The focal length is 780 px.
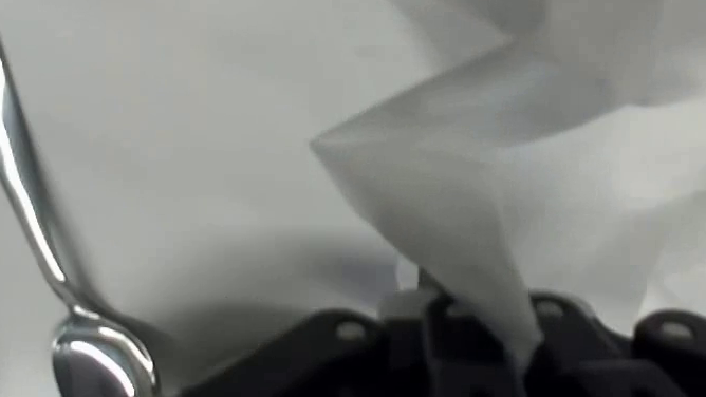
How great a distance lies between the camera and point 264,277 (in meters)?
0.23

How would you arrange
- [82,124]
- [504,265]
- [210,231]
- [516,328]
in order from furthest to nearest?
[210,231], [82,124], [504,265], [516,328]

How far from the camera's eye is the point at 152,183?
8.07 inches

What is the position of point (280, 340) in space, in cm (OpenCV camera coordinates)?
(-1.1, 2.2, 11.8)

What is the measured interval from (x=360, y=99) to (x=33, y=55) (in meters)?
0.08

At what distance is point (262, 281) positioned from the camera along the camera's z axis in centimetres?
23.1

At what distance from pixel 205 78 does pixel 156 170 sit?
3.3 centimetres

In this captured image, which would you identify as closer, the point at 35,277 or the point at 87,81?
the point at 87,81

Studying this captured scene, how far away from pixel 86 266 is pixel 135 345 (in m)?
0.03

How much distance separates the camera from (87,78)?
0.18 m

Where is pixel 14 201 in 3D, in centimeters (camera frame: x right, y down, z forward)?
(-9.2, 0.1, 20.6)

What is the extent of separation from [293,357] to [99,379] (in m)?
0.16

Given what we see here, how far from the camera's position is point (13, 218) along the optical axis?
216mm

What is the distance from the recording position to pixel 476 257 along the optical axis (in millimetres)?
148

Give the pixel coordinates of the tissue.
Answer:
(582, 189)

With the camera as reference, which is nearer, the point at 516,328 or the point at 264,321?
the point at 516,328

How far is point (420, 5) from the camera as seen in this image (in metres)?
0.17

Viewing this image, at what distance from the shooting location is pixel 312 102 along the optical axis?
188 mm
